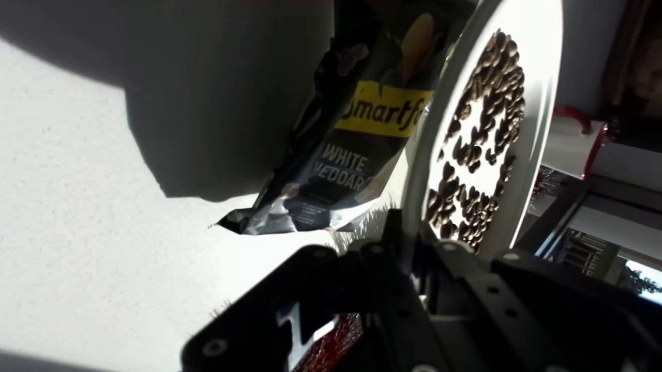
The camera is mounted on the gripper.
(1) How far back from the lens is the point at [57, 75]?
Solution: Roughly 13.9cm
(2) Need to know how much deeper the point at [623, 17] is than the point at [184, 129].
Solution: Roughly 77.1cm
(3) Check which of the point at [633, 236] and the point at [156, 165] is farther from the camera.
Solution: The point at [633, 236]
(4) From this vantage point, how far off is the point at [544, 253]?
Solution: Roughly 103.1cm
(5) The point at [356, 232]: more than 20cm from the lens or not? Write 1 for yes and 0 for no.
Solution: 1
